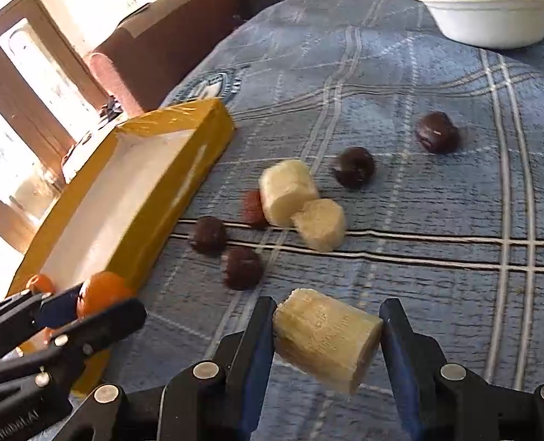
farther from lens, pixel (246, 166) or the banana chunk at (328, 347) ... Pixel (246, 166)
true distance pixel (449, 10) to pixel (246, 166) ... 23.2 centimeters
true distance the banana chunk at (328, 347) to pixel (203, 263) ... 16.7 centimeters
less depth (pixel (201, 238) vs pixel (400, 318)) ... Pixel (400, 318)
pixel (179, 337) distance from lens ... 22.0 centimeters
estimated 3D distance, pixel (278, 391) to pixel (400, 318) ... 9.5 centimeters
pixel (203, 263) distance from lens ... 25.5 centimeters
